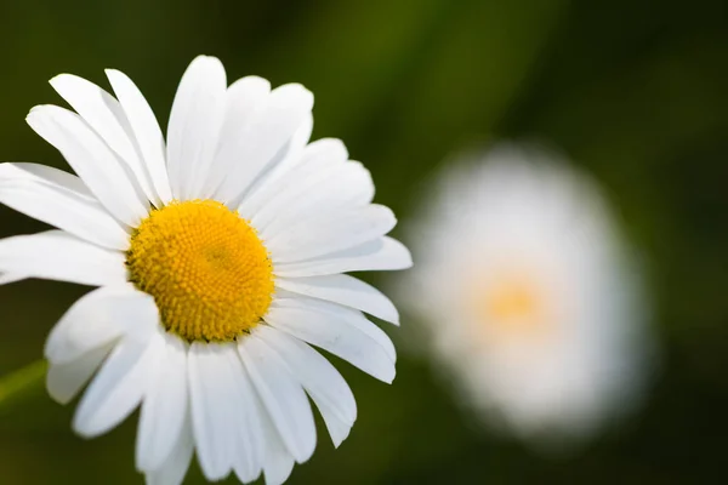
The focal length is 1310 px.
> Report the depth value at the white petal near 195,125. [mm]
About 131 millimeters.
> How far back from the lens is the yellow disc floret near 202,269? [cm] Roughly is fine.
The camera is 13 centimeters from the yellow disc floret near 202,269.
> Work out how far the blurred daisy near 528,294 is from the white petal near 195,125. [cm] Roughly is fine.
11 centimeters
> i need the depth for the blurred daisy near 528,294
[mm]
It's about 226 millimeters away.
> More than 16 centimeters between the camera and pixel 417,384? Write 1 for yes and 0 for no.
1
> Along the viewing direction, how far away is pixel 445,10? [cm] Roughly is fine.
The camera is 23 centimeters from pixel 445,10.
